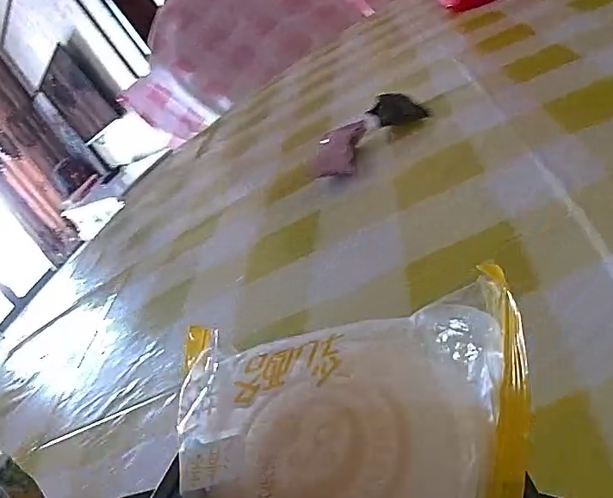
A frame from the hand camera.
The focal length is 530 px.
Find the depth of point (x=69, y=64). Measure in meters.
3.315 m
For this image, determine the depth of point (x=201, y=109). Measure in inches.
51.8 in
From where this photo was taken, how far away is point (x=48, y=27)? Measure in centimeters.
318.8 cm
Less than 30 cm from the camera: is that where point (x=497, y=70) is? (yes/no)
no
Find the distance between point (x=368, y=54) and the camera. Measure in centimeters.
71.7 cm
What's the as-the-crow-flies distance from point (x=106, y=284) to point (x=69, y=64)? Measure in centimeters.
339.8 cm
